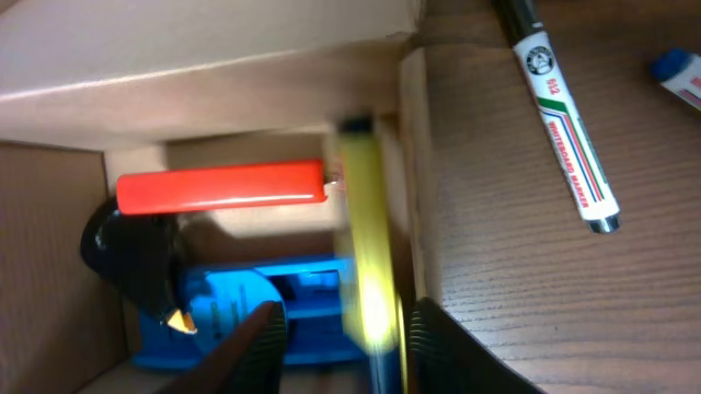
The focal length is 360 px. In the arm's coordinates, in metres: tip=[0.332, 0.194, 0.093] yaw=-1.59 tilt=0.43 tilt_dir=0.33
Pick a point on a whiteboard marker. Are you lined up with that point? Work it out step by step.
Whiteboard marker: pixel (575, 153)
Going straight down, the gripper lands at: (363, 285)
Offset right in the picture ≈ 0.094 m
Offset up in the picture ≈ 0.053 m
Picture right, in the arm's axes = (cos(yaw), sin(yaw)) = (cos(-1.59), sin(-1.59)) = (-0.019, -1.000)
Picture up, in the arm's axes = (-sin(yaw), cos(yaw)) = (1.000, -0.019)
Move = offset right × picture right + offset up × picture up = 0.094 × (-0.019, -1.000) + 0.053 × (1.000, -0.019) = (0.051, -0.095) m
Goal = tip + move = (0.332, 0.194) + (0.051, -0.095) = (0.383, 0.099) m
Length of the move = √(0.051² + (-0.095)²) = 0.108 m
Lined up (within 0.02 m)? 0.108 ≥ 0.02, so no
